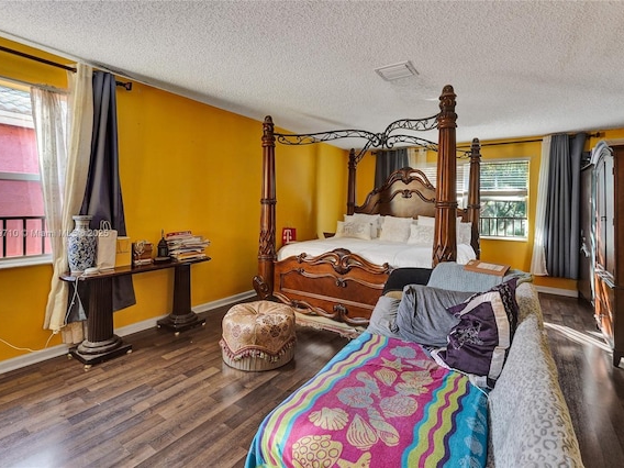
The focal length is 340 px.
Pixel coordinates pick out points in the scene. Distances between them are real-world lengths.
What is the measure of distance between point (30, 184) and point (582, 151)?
244 inches

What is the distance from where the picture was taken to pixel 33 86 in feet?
8.51

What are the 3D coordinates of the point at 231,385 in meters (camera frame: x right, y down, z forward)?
(-0.55, 1.03, 2.35)

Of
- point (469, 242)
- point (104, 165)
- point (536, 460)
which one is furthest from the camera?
point (469, 242)

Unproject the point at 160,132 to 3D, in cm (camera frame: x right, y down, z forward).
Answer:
(-150, -101, 345)

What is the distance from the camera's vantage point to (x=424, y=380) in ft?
4.95

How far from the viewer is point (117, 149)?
297 cm

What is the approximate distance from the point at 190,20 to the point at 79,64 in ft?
4.13

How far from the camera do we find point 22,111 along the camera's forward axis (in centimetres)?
265

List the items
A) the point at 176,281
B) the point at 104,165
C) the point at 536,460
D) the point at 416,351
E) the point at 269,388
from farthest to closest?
the point at 176,281 → the point at 104,165 → the point at 269,388 → the point at 416,351 → the point at 536,460

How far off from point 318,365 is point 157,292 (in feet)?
6.16

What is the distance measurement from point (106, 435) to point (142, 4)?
2383 mm

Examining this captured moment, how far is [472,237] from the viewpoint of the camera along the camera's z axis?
4255mm

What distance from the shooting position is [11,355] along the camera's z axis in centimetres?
258

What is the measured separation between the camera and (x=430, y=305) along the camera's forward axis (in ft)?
6.41

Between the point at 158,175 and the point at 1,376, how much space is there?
1986 millimetres

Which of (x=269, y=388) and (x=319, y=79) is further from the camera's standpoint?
(x=319, y=79)

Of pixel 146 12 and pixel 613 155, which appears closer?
pixel 146 12

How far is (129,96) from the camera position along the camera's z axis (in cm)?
318

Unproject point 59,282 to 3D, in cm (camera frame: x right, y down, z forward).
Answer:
(-195, 38, 270)

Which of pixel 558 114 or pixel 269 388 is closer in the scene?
pixel 269 388

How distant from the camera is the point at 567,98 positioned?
3.30 metres

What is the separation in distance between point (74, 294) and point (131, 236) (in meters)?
0.70
